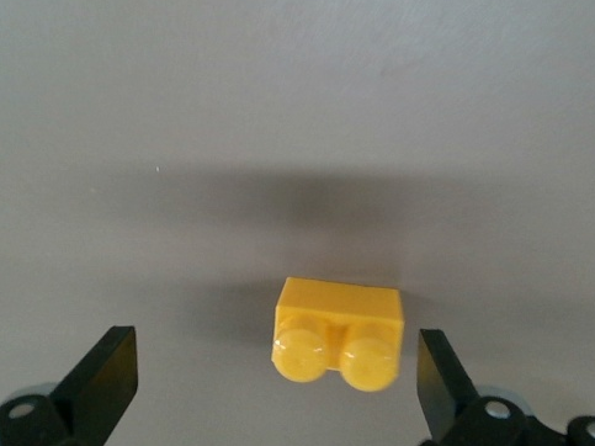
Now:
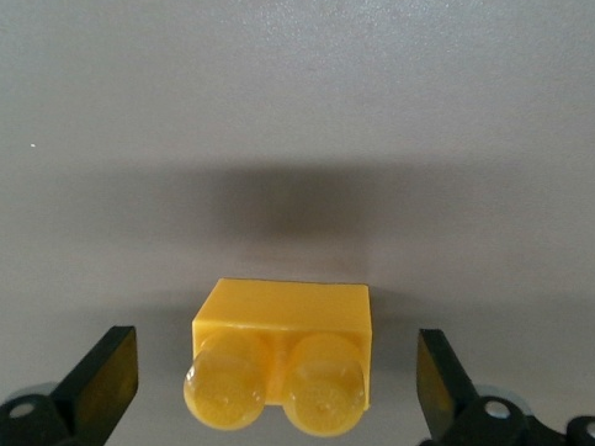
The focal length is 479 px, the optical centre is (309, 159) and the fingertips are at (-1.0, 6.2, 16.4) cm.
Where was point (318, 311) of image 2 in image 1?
[363, 304]
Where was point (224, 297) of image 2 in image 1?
[295, 291]
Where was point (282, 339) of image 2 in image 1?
[338, 322]
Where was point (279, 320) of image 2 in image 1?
[335, 309]
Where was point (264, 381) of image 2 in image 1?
[326, 352]
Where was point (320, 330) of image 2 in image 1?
[365, 318]
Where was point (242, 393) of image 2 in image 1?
[312, 359]
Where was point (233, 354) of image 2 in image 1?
[305, 331]
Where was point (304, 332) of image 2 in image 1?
[354, 318]
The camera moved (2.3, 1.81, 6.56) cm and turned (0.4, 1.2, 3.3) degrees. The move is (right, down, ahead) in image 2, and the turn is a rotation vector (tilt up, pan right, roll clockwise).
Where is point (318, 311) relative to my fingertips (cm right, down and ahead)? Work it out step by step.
Match in image 1: (363, 304)
Lens distortion: small
With the camera's turn undone = (363, 304) rotated by (-0.4, -1.2, -3.3) degrees = (361, 304)
Parallax in x = 361 - 318 = 43 px
Pixels from centre = 361 - 309 = 52 px
Depth = (focal length * move right - pixels from centre * move ahead) / parallax = (479 * 2.3 - 52 * 6.56) / 43 = (1101.7 - 341.12) / 43 = 760.58 / 43 = 17.7 cm
Right of the camera = (x - centre x) * depth / focal length = (318 - 309) * 17.7 / 479 = 0.3 cm
Down from the camera = (y - centre y) * depth / focal length = (311 - 159) * 17.7 / 479 = 5.6 cm
From the fingertips = (right, down, depth) - fingertips = (0.3, 5.6, 17.7) - (-1.0, 6.2, 16.4) = (1.3, -0.6, 1.3) cm
Would closing now pinch that exact spot? maybe
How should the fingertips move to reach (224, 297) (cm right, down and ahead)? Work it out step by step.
Match in image 1: (295, 291)
Lens distortion: small
With the camera's turn undone = (295, 291) rotated by (-0.4, -1.2, -3.3) degrees = (293, 296)
Parallax in x = 293 - 224 = 69 px
Pixels from centre = 293 - 309 = -16 px
Depth = (focal length * move right - pixels from centre * move ahead) / parallax = (479 * 2.3 - (-16) * 6.56) / 69 = (1101.7 - (-104.96)) / 69 = 1206.66 / 69 = 17.5 cm
Right of the camera = (x - centre x) * depth / focal length = (224 - 309) * 17.5 / 479 = -3.1 cm
Down from the camera = (y - centre y) * depth / focal length = (297 - 159) * 17.5 / 479 = 5.0 cm
From the fingertips = (right, down, depth) - fingertips = (-3.1, 5.0, 17.5) - (-1.0, 6.2, 16.4) = (-2.1, -1.2, 1.1) cm
Would closing now pinch that exact spot? maybe
